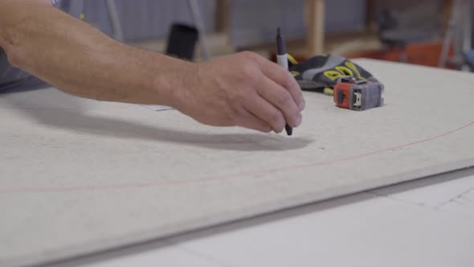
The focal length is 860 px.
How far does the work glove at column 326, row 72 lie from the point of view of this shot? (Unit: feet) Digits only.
5.3

